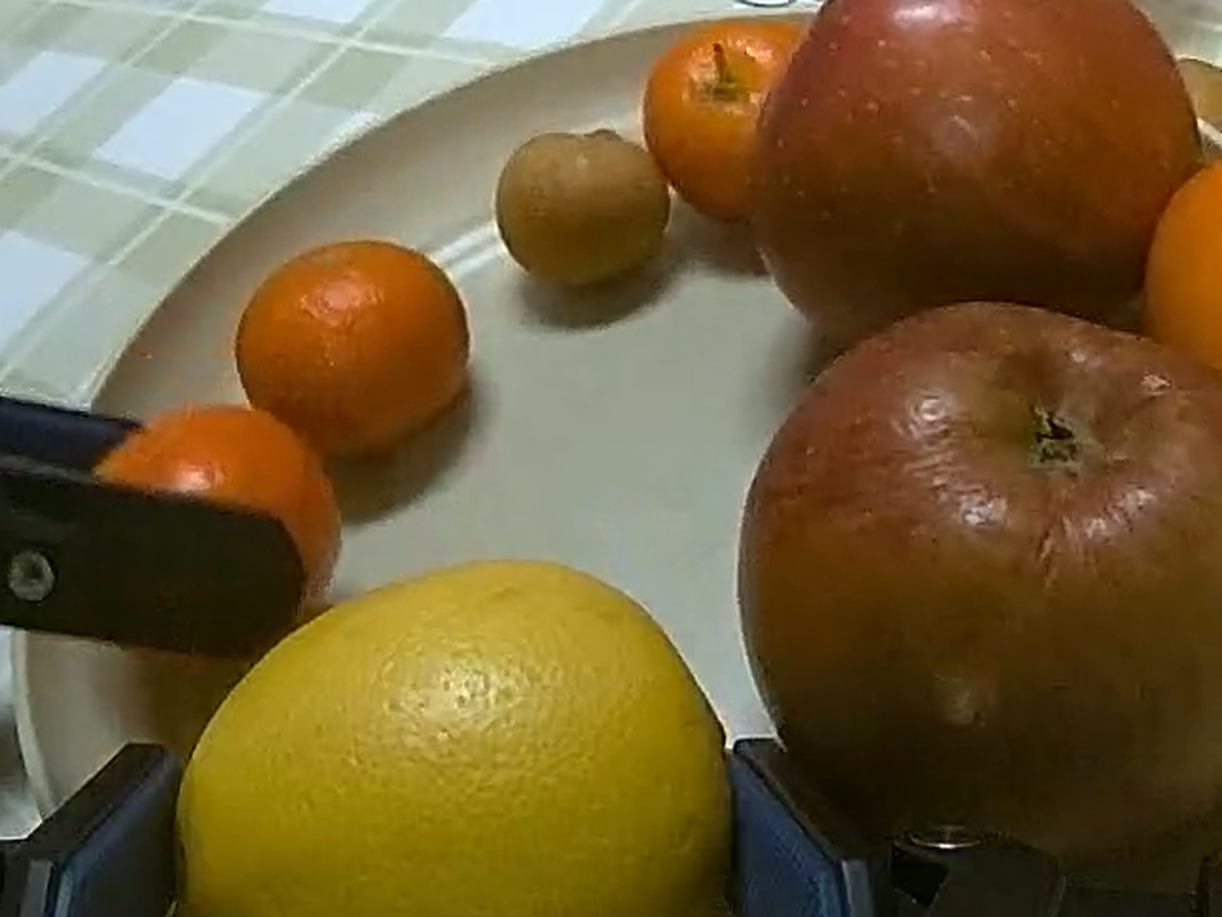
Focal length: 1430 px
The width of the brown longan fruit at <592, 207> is 3 cm.
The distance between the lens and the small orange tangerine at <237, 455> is 19 cm.
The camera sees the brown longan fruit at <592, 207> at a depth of 24 cm.
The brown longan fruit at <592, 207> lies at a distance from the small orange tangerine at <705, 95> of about 3 cm.
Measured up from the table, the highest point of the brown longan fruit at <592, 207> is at 3 cm.
